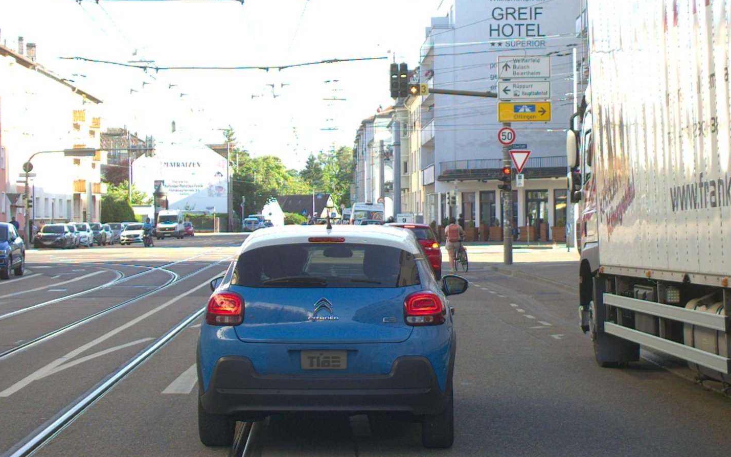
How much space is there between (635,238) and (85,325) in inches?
461

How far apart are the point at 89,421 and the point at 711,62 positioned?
5.49 m

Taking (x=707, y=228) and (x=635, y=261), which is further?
(x=635, y=261)

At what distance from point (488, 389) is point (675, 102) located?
3713mm

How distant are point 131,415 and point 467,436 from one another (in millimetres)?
2817

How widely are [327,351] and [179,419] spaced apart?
289 cm

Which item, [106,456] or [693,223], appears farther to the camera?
[693,223]

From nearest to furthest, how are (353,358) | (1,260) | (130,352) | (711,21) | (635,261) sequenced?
(353,358)
(711,21)
(635,261)
(130,352)
(1,260)

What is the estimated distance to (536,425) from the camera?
43.8 feet

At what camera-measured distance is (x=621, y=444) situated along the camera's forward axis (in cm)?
1232

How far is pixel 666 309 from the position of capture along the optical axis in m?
14.8

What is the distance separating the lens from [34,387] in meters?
15.9

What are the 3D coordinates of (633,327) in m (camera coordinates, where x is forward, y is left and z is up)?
(16.57, -2.54, -0.93)

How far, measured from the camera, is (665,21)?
13.9 meters

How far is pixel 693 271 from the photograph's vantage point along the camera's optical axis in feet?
43.3

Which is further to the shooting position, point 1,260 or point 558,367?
point 1,260

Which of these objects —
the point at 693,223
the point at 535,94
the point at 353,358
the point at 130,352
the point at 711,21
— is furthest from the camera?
the point at 535,94

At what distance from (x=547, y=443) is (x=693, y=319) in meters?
1.72

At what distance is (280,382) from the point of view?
35.4 feet

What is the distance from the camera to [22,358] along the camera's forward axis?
62.9ft

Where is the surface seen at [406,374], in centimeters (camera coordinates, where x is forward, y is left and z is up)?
(1082, -25, -89)

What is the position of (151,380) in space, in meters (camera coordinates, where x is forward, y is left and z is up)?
(16.63, 2.04, -1.44)

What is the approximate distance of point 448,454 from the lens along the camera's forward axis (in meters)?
11.2
